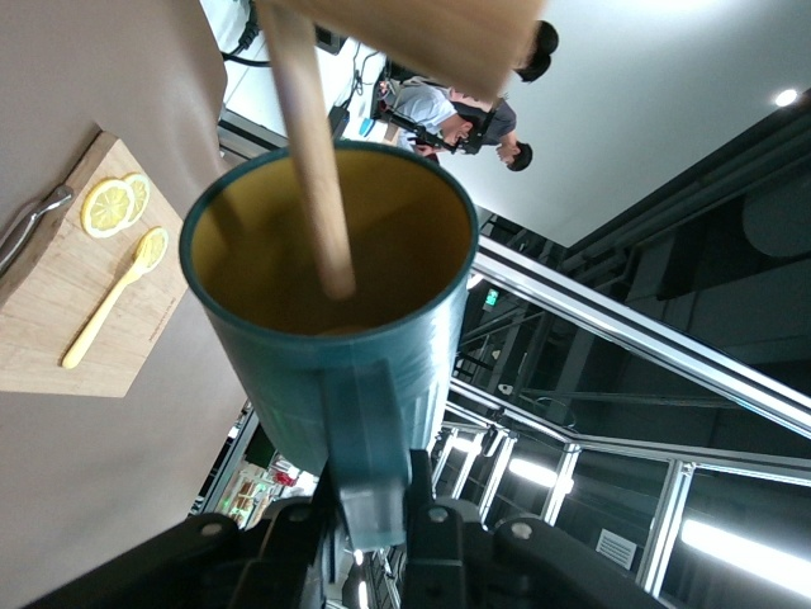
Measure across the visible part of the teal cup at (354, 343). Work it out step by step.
Physical size ≈ 6.6 cm
Endpoints: (206, 314), (451, 363)
Size in pixels = √((451 − 206)² + (363 − 314)²) = 250 px
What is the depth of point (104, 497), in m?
0.826
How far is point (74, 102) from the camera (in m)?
0.384
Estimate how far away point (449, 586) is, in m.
0.087
